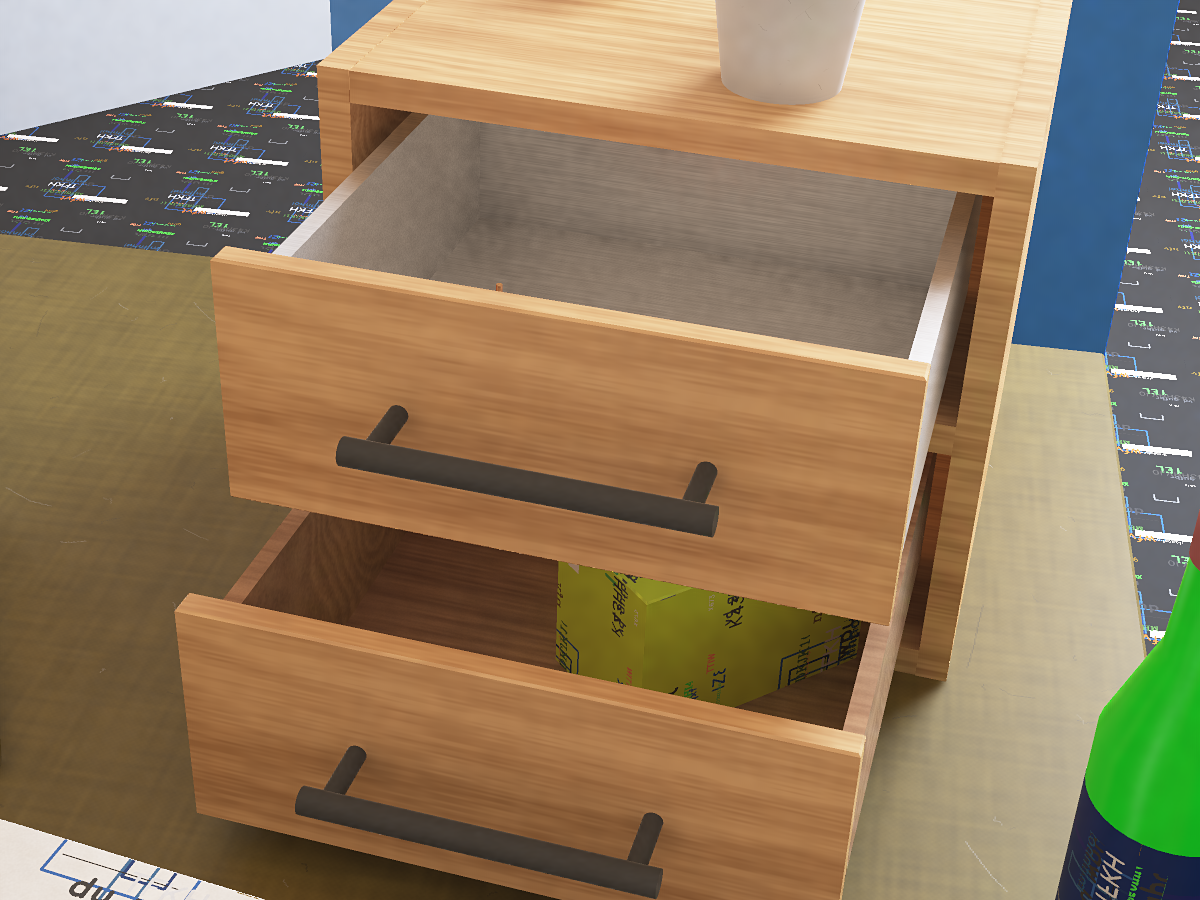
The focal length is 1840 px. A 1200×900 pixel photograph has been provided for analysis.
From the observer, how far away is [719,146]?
0.752m

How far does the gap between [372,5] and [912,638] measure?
936 mm

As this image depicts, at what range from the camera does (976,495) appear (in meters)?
0.803

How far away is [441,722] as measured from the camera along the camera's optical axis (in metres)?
0.682

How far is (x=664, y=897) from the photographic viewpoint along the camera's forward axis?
69.6 cm

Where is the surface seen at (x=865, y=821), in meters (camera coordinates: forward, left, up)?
(0.779, -0.113, -0.158)

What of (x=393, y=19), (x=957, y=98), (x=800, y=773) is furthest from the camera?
(x=393, y=19)

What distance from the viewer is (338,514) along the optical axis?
0.711m

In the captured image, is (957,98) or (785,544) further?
(957,98)

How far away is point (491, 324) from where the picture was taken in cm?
64.7

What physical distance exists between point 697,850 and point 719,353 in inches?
7.42

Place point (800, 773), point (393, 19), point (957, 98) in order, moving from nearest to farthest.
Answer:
point (800, 773)
point (957, 98)
point (393, 19)

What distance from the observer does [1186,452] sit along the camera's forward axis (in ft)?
7.219

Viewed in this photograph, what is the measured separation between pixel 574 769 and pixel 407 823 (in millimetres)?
64

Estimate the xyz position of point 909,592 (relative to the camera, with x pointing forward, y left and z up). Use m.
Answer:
(0.860, -0.145, -0.067)

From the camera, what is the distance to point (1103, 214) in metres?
1.755

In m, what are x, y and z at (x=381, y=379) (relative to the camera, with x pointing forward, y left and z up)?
(0.672, 0.080, 0.026)

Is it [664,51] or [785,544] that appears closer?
[785,544]

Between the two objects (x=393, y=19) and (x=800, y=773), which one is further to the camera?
(x=393, y=19)

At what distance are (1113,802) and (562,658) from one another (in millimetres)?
285

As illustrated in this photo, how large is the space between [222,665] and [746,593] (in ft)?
0.659

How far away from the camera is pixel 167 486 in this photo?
97.2cm

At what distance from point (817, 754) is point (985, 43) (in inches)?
14.42
